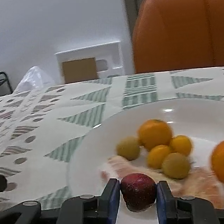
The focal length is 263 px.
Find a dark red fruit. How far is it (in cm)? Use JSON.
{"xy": [138, 191], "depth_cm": 12.7}
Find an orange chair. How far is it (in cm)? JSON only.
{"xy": [210, 31], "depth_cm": 73.0}
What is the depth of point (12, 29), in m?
1.663
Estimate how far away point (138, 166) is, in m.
0.272
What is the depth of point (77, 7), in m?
1.576
